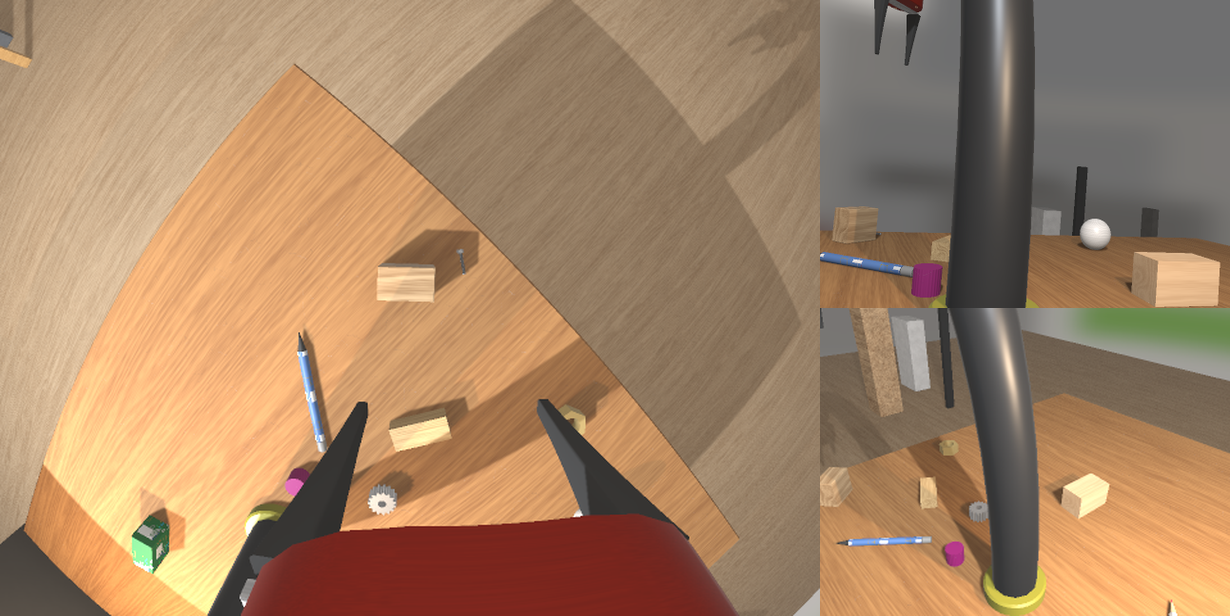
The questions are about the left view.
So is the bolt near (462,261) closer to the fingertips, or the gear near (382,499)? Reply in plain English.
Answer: Of the bolt near (462,261) and the gear near (382,499), the manipulator's fingertips sit nearer to the bolt.
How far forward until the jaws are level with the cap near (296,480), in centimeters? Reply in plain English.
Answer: Looking down the gripper's axis, the fingertips are behind the cap near (296,480) by 25.5 cm.
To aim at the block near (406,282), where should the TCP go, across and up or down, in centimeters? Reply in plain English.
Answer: In the plane normal to the approach direction, the tool must move to align with the block near (406,282) by 2.9 cm to the left and 0.8 cm up.
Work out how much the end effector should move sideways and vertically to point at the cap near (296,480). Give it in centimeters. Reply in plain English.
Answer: The horizontal and vertical correction to target the cap near (296,480) is 16.5 cm to the left and 23.7 cm down.
